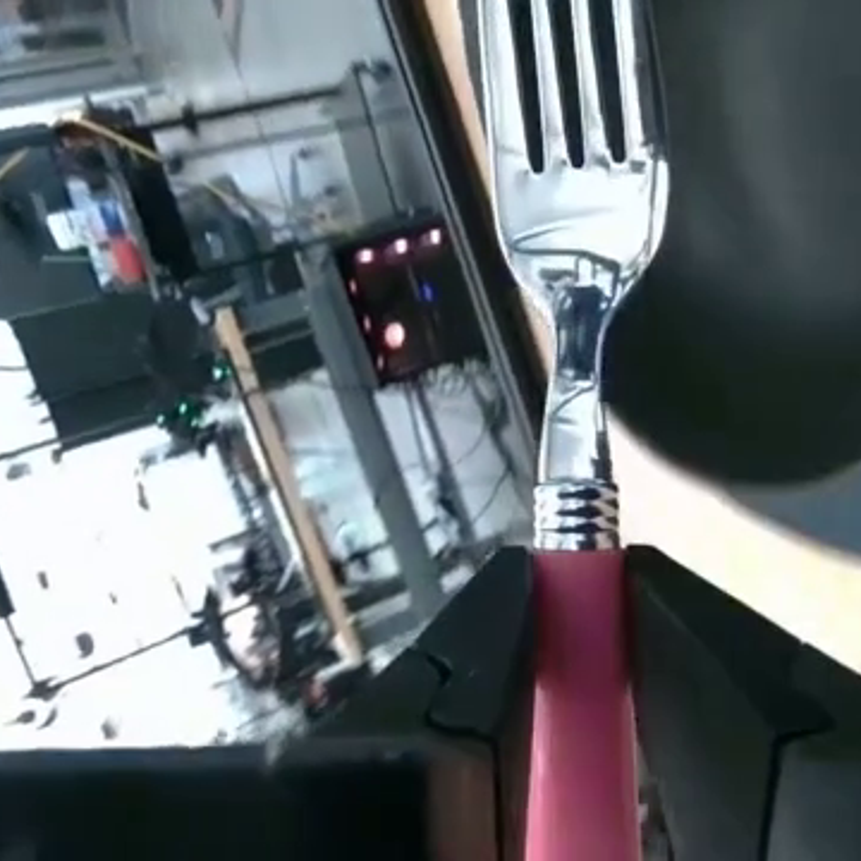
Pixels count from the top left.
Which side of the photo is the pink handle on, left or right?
Right

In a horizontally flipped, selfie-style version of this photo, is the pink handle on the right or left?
Left

